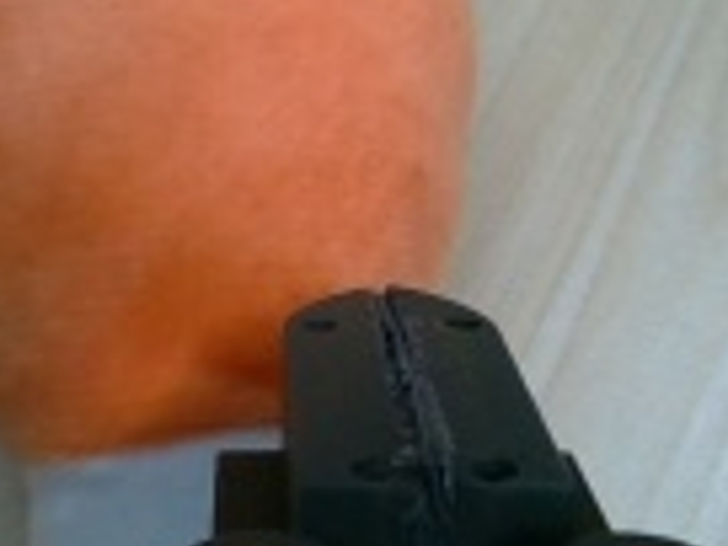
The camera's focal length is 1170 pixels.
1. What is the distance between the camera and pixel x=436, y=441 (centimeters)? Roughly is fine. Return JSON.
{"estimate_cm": 9}
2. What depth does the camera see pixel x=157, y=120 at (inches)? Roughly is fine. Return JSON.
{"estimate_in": 5}
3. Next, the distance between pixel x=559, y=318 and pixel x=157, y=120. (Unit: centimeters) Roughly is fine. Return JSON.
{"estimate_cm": 7}
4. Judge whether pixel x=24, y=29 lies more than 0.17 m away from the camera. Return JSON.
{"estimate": false}
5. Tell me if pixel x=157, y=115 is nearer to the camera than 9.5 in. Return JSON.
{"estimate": true}
